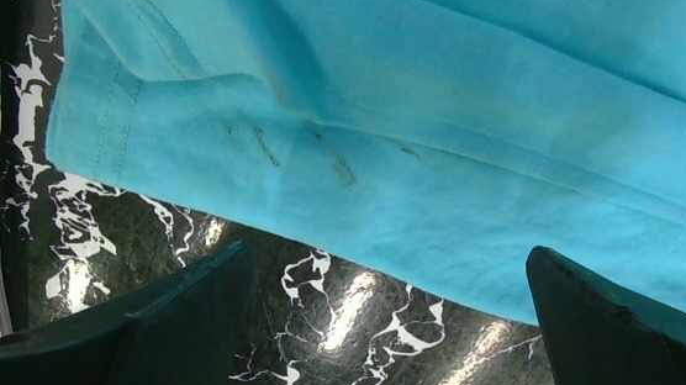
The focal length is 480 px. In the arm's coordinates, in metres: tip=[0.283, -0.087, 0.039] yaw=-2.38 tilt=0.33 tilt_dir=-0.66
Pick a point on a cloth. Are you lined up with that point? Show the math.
Cloth: at (426, 89)
Spot straight below the gripper: (395, 211)
Offset right in the picture ≈ 0.009 m
Offset up in the picture ≈ 0.045 m
Picture right, in the arm's axes = (cos(yaw), sin(yaw)) = (cos(-2.38), sin(-2.38)) = (-0.724, -0.690)
Picture up, in the arm's axes = (-sin(yaw), cos(yaw)) = (0.690, -0.724)
Move = offset right × picture right + offset up × picture up = 0.009 × (-0.724, -0.690) + 0.045 × (0.690, -0.724) = (0.025, -0.039) m
Target = tip + move = (0.283, -0.087) + (0.025, -0.039) = (0.308, -0.126) m
Distance to move = √(0.025² + (-0.039)²) = 0.046 m
Lined up (within 0.02 m)? 0.046 ≥ 0.02, so no
